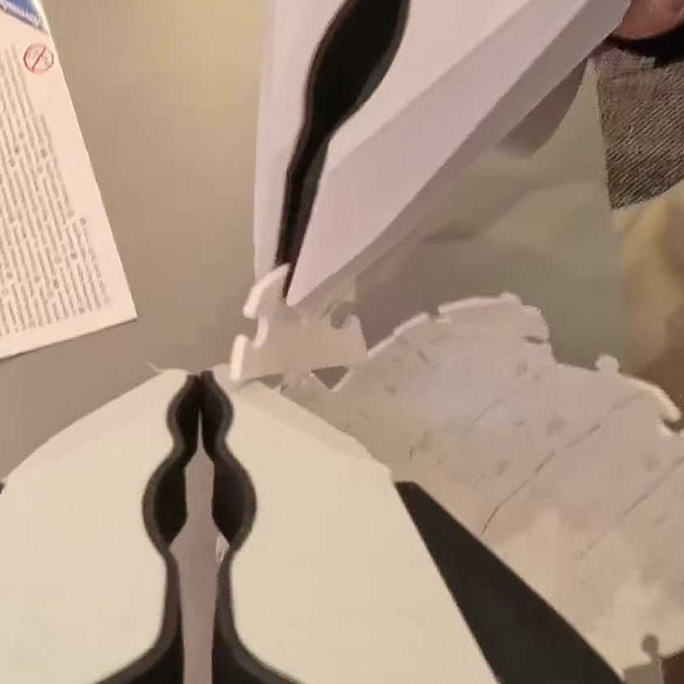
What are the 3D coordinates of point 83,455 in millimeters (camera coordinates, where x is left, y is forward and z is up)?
(39, 91, -17)

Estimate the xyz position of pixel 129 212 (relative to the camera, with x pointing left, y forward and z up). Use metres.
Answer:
(0.082, 0.243, 0.048)

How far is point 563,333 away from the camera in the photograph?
26.4 cm

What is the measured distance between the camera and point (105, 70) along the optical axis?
256mm

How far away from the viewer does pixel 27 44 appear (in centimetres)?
25.2

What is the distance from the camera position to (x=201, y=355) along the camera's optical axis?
0.23 m

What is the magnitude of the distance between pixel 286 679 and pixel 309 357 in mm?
74

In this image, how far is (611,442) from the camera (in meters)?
0.17

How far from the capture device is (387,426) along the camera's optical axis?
0.16 meters

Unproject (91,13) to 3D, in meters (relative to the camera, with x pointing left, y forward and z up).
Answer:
(0.102, 0.261, 0.128)

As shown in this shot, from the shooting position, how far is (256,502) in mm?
88

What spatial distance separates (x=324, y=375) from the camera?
0.20m

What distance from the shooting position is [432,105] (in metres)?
0.11
